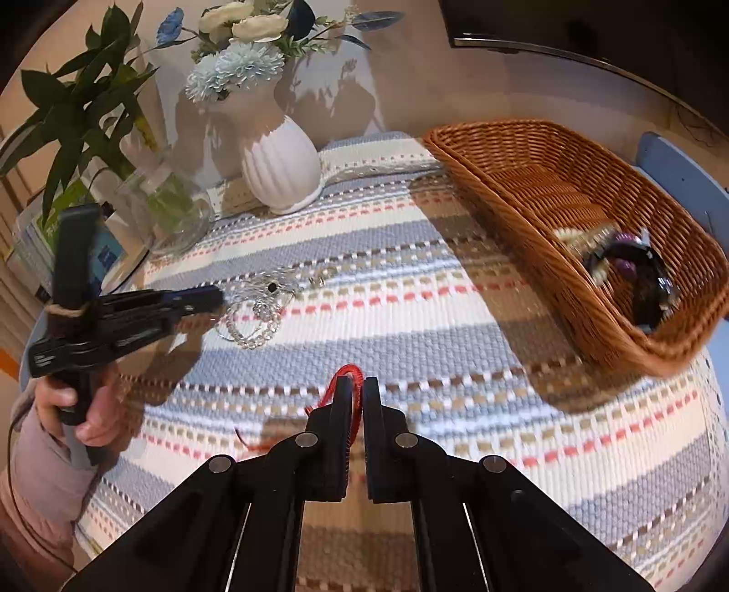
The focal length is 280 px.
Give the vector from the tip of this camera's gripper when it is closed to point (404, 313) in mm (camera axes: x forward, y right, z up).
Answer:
(64, 31, 35)

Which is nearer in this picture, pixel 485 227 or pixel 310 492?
pixel 310 492

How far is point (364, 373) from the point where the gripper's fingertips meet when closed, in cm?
4.4

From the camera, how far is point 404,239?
0.243 metres

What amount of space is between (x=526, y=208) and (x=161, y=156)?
1.387 feet

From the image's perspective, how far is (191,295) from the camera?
20.4 cm

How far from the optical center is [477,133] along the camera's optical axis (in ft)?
0.776

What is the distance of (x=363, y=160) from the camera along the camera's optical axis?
333 millimetres

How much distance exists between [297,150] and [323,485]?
0.309 metres

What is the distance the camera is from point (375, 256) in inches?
9.36

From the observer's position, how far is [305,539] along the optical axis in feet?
0.381

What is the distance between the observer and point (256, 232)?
0.323 meters

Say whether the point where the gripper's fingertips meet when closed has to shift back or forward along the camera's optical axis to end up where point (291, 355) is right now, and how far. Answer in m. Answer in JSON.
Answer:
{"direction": "forward", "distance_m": 0.067}

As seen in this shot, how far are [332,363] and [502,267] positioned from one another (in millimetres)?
145

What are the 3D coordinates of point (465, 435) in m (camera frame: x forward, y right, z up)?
(0.134, 0.057, -0.066)

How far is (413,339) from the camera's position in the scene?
0.589 feet

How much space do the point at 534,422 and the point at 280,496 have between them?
136mm

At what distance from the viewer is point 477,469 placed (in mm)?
64

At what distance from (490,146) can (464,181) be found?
0.437ft

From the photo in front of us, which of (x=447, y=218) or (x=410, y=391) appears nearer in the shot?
(x=410, y=391)

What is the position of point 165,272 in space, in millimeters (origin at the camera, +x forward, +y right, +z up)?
(346, -289, 59)

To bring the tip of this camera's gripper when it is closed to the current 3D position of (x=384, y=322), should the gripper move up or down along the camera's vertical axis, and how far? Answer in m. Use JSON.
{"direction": "up", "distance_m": 0.029}

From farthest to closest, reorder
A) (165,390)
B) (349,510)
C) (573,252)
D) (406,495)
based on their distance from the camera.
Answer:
(165,390)
(573,252)
(349,510)
(406,495)

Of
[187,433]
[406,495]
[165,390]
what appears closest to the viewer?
[406,495]

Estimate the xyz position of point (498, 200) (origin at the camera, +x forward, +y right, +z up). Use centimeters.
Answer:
(14.5, 8.4, 6.8)

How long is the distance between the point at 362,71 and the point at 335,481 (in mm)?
422

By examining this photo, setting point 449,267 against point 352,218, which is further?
point 352,218
